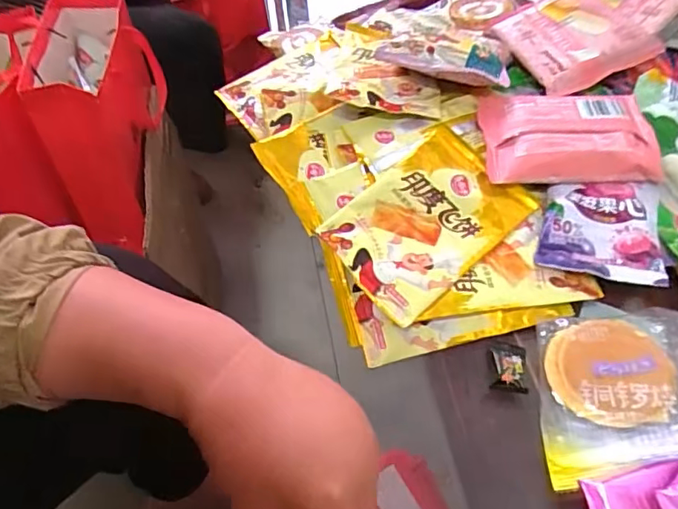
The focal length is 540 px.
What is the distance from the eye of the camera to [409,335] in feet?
1.271

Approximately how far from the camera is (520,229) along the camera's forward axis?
16.33 inches

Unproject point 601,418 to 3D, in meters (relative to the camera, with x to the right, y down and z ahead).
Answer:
(0.171, 0.106, 0.350)

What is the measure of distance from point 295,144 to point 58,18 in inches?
14.81

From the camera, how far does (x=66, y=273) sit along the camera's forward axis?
1.050 feet

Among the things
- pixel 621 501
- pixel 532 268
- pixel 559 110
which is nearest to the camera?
pixel 621 501

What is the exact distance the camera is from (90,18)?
628 mm

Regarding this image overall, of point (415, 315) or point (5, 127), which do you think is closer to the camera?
point (415, 315)

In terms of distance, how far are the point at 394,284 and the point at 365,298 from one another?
0.080 ft

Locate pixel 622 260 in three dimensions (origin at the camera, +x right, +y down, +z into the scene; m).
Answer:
(0.205, 0.004, 0.389)

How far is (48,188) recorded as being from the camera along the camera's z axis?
1.835 feet

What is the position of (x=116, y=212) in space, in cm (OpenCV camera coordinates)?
(-24.2, -4.6, 58.5)

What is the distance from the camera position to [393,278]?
15.52 inches

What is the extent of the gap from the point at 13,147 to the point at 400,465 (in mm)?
533

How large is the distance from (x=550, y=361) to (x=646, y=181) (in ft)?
0.551

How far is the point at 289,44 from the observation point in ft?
1.914

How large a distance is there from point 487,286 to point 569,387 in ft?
0.284

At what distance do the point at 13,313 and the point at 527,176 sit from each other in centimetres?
36.5

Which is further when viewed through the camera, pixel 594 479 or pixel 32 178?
pixel 32 178

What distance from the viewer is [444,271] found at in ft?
1.292

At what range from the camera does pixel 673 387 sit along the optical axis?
35.0cm

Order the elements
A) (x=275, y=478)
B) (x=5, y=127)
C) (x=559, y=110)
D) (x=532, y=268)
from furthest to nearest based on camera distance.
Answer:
(x=5, y=127) → (x=559, y=110) → (x=532, y=268) → (x=275, y=478)

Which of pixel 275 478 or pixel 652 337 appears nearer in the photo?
pixel 275 478
